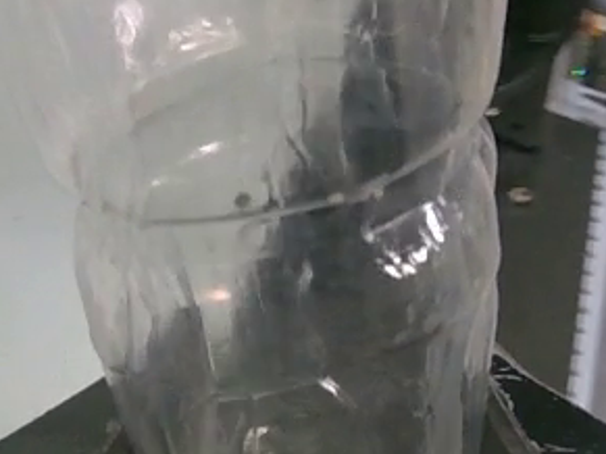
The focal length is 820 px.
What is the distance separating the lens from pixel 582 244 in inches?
15.83

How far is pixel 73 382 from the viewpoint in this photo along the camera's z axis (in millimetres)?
318

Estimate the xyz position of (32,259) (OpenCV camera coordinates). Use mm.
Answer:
(-112, 13, 340)

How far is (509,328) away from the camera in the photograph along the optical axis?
1.207 ft

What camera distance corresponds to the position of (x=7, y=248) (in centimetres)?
34.0

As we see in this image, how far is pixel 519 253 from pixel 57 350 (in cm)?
21.6

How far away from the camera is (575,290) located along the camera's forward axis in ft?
1.269

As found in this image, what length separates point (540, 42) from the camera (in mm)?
441

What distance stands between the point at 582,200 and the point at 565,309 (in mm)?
67

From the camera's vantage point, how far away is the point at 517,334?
1.204 feet

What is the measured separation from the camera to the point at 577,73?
0.467 meters

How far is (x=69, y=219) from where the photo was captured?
353 mm

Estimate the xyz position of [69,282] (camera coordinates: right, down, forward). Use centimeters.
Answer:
(-9.6, 2.3, 33.9)

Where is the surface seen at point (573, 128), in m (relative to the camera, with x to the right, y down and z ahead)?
(0.149, -0.054, 0.442)

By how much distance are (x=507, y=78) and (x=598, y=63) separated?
0.083m
